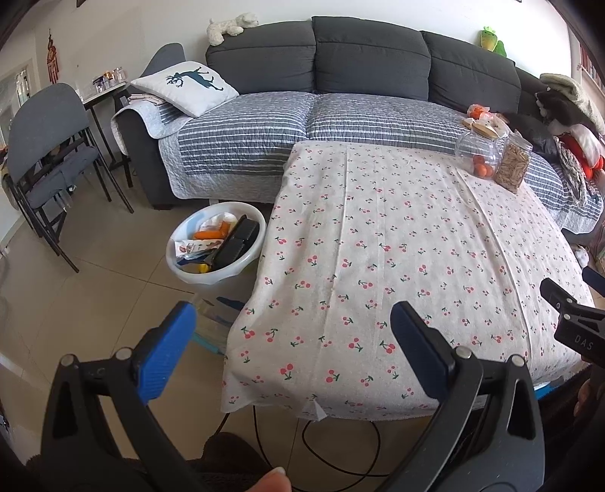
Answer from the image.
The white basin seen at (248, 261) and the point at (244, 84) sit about 100 cm from each other.
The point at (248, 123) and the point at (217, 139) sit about 11 cm from each other.
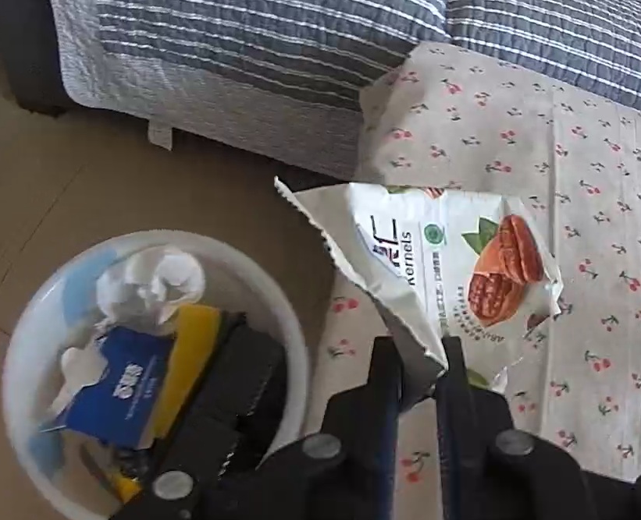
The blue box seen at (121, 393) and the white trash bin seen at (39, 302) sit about 8 cm from each other.
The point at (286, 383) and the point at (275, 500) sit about 18 cm from each other.
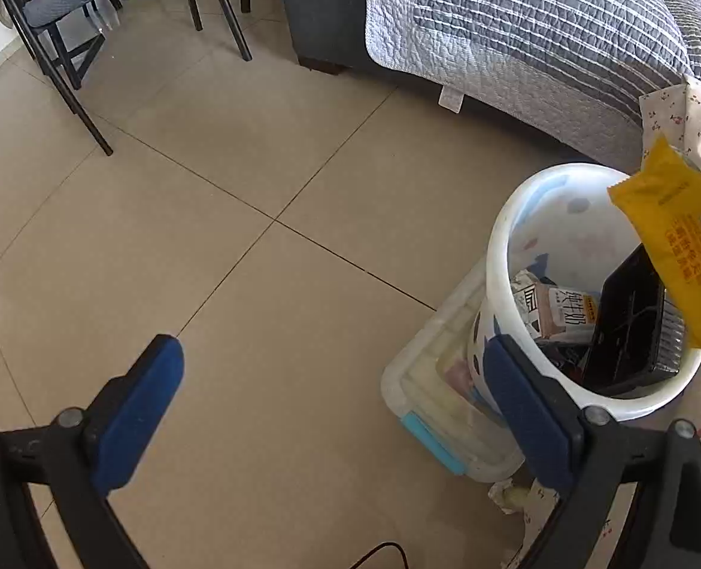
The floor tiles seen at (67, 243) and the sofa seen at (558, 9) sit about 97 cm from each other.
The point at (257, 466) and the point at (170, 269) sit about 35 cm from each other.
